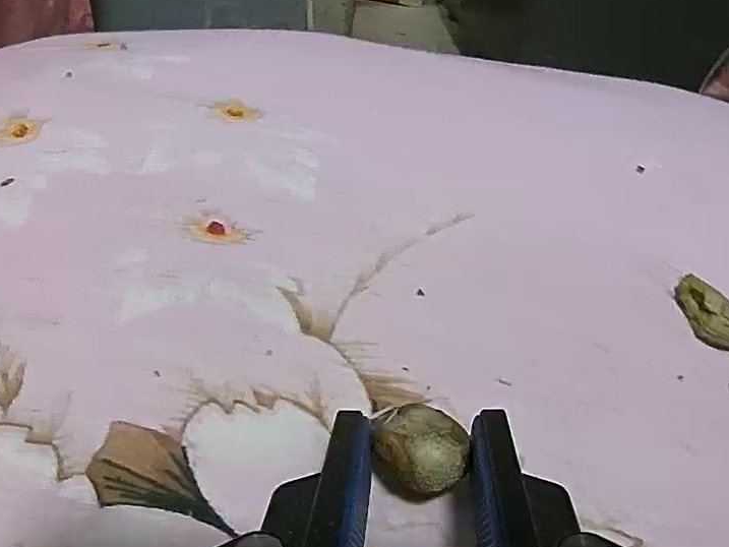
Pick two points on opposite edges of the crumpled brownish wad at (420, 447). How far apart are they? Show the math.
Real span ≈ 1.9 cm
Opposite edges: (420, 403), (420, 500)
Span in the image = 500 - 403 = 97 px
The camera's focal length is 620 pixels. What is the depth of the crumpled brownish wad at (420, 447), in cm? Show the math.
Distance = focal length × real span / span in the image = 620 × 1.9 / 97 = 12.1 cm
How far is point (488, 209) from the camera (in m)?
0.183
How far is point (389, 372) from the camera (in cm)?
14.0
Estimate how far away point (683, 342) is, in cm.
16.2
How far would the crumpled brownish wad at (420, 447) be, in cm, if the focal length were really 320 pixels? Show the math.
Distance = focal length × real span / span in the image = 320 × 1.9 / 97 = 6.3 cm
